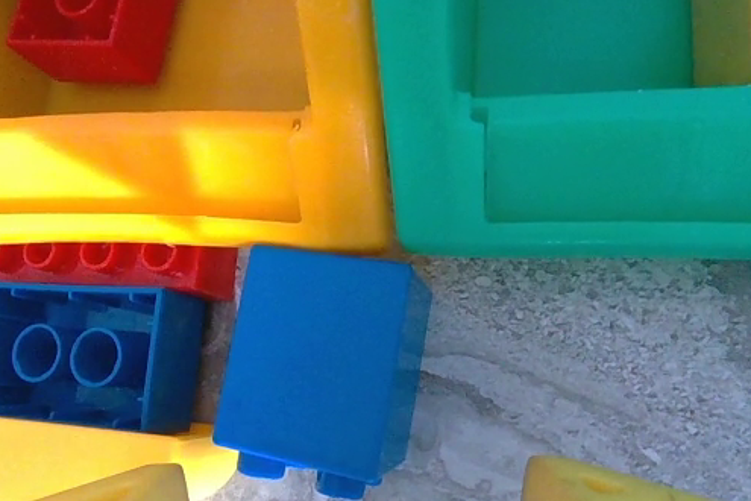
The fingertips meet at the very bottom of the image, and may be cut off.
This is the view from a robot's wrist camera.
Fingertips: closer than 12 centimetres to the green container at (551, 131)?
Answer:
Yes
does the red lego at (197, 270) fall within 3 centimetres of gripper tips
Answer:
No
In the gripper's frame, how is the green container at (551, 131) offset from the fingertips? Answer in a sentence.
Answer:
Go 3.0 centimetres right, 5.2 centimetres up and 2.0 centimetres forward.
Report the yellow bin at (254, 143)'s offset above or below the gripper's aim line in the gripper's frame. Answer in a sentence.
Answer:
Offset is 4.7 centimetres up.
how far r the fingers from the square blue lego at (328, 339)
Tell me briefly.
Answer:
2.6 centimetres.
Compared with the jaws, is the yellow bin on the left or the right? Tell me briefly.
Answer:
left
